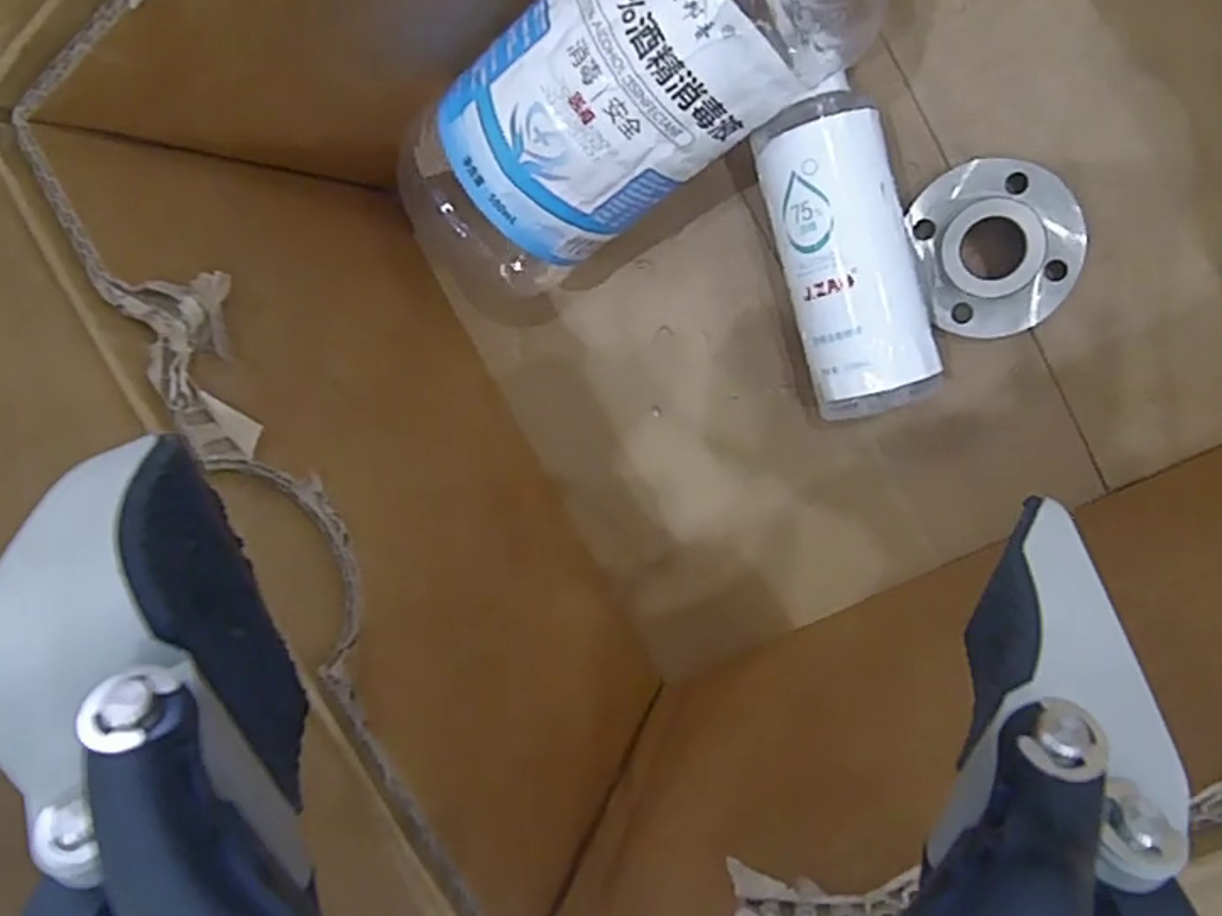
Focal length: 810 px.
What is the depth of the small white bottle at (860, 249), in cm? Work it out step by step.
Physical size ≈ 3.9 cm
Endpoints: (782, 269), (908, 237)
Apparent size = √((908 − 782)² + (269 − 237)²) = 130 px
Distance from the camera = focal length × physical size ÷ apparent size = 810 × 3.9 ÷ 130 = 24.3 cm
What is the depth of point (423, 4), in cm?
21.7
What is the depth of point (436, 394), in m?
0.276
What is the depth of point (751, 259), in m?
0.284
